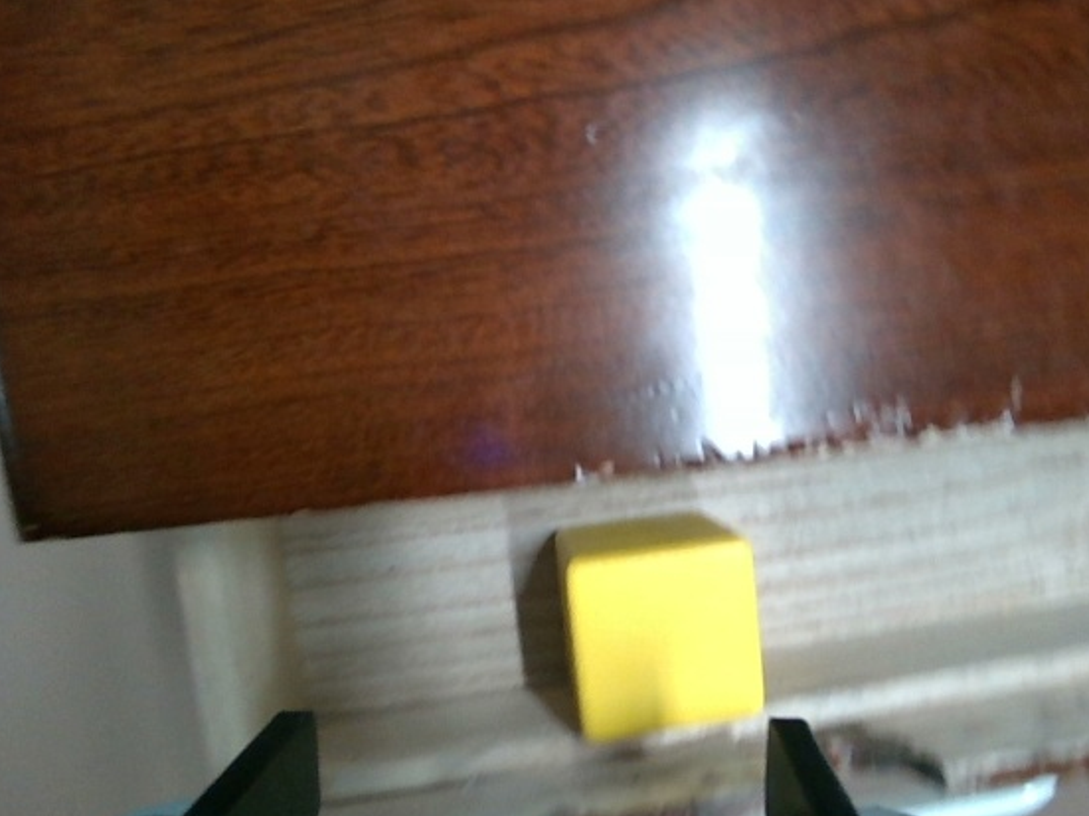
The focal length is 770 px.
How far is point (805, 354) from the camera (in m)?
0.159
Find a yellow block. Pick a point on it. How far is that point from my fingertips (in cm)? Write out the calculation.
Where the fingertips would meet: at (549, 735), depth ≈ 16.4 cm
Yellow block: at (659, 587), depth ≈ 19.9 cm
Forward = object depth − fingertip depth = 19.9 − 16.4 = 3.5 cm
Right of the fingertips ≈ 2.6 cm
Down from the fingertips ≈ -2.6 cm
Distance = √(forward² + right² + down²) = √(3.5² + 2.6² + (-2.6)²) = 5.1 cm
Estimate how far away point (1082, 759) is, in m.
0.198
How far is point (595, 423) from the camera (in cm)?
15.5
